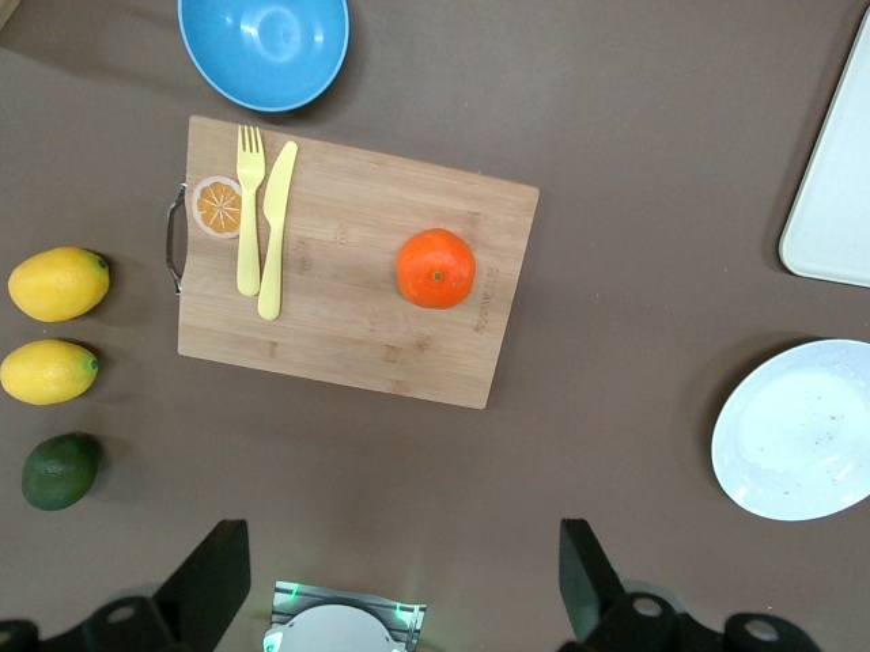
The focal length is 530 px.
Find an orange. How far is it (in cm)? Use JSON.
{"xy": [437, 265], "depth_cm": 46.1}
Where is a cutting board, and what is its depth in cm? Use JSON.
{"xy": [345, 329], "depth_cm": 54.3}
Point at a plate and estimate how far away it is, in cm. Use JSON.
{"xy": [793, 428], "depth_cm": 59.4}
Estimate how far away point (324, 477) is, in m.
0.610
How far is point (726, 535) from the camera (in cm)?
64.6
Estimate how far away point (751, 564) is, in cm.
66.0
